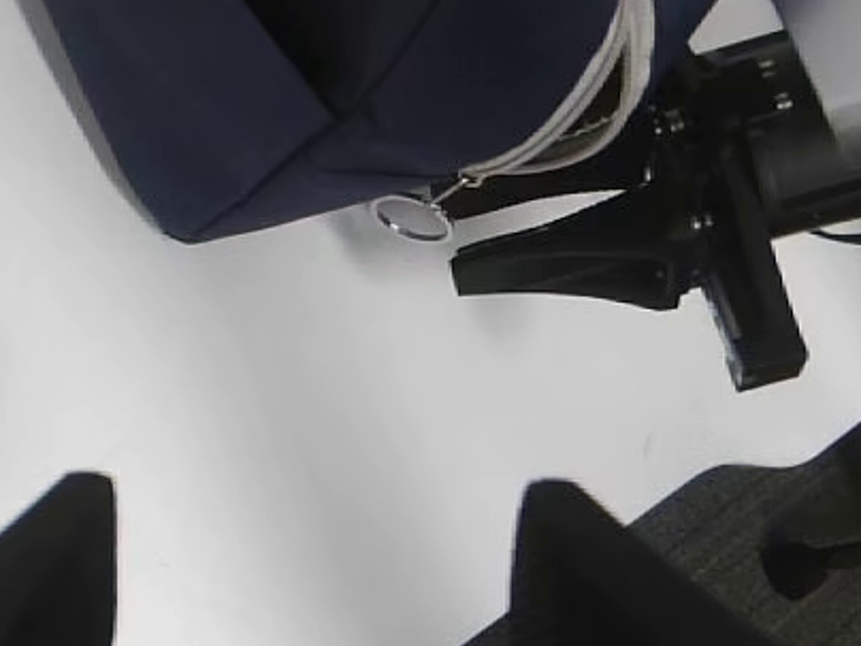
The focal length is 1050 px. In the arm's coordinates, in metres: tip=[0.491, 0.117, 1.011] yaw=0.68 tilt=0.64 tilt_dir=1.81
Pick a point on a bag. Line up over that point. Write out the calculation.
Bag: at (331, 3)
Going straight down, the gripper lands at: (92, 566)
Offset right in the image: about 0.031 m
Offset up in the image: about 0.129 m
Image right, in the arm's axes = (cos(yaw), sin(yaw)) = (cos(0.68), sin(0.68)) = (0.778, 0.629)
Image up, in the arm's axes = (-sin(yaw), cos(yaw)) = (-0.629, 0.778)
Move = offset right * image right + offset up * image up = 0.031 * (0.778, 0.629) + 0.129 * (-0.629, 0.778) = (-0.057, 0.120) m
Goal = tip + move = (0.491, 0.117) + (-0.057, 0.120) = (0.434, 0.237) m
Distance to move = sqrt((-0.057)^2 + 0.120^2) = 0.133 m
Lined up already (within 0.02 m)? 0.133 >= 0.02, so no
